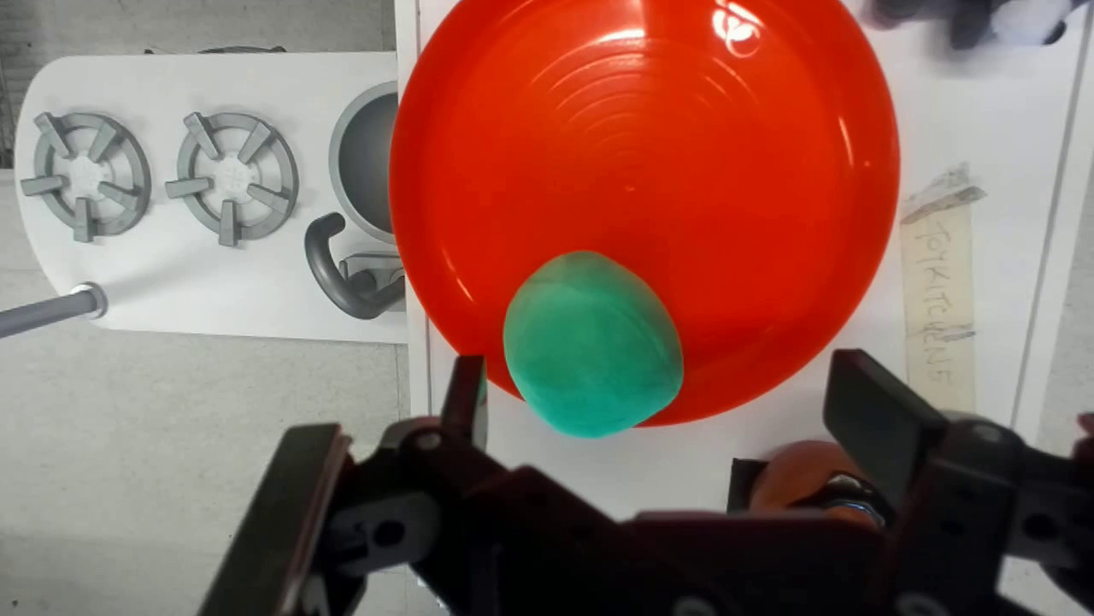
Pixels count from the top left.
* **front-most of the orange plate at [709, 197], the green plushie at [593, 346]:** The green plushie
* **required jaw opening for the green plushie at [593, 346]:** 0.056 m
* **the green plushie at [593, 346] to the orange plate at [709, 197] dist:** 0.085 m
